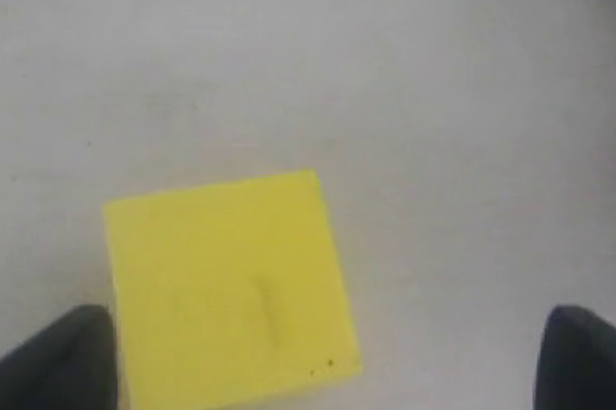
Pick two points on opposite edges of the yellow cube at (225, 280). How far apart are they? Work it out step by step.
Real size: about 6.0 cm
Opposite edges: (209, 185), (247, 403)
Apparent size = sqrt((247 - 209)^2 + (403 - 185)^2) = 221 px
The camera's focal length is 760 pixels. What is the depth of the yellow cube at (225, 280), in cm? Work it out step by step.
Distance = focal length * real size / apparent size = 760 * 6.0 / 221 = 20.6 cm
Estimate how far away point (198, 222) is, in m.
0.21
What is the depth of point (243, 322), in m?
0.20
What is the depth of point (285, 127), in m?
0.29
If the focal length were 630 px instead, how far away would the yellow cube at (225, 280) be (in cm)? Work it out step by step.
Distance = focal length * real size / apparent size = 630 * 6.0 / 221 = 17.1 cm
